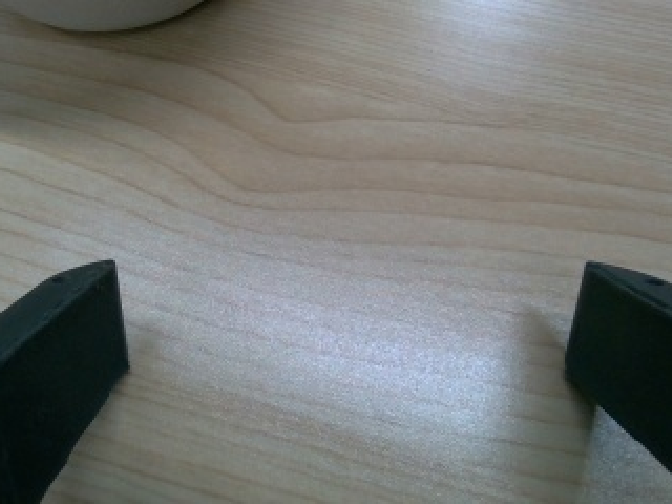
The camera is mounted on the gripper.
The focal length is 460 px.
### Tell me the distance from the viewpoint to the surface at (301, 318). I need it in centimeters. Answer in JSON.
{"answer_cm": 10.1}

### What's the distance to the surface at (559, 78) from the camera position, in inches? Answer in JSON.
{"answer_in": 5.4}

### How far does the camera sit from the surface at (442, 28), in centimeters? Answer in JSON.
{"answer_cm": 14.6}

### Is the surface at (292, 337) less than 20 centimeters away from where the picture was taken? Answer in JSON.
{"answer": true}

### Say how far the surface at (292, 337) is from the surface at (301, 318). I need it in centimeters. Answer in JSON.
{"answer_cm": 0.5}

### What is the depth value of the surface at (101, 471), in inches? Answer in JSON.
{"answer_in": 3.3}

